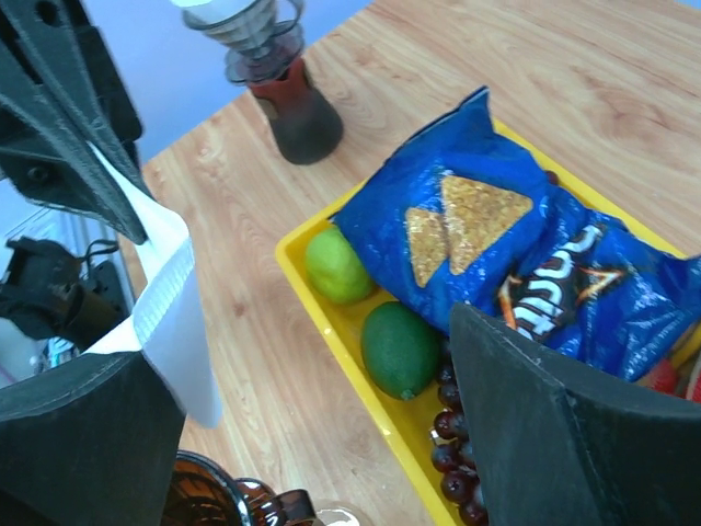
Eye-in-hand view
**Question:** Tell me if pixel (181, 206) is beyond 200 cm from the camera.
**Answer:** no

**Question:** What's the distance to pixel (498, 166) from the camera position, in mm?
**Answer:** 352 mm

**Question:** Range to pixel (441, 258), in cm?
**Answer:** 34.1 cm

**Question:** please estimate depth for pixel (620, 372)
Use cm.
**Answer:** 29.1 cm

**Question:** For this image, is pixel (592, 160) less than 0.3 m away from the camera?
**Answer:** no

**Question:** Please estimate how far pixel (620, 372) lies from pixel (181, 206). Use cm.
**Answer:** 54.2 cm

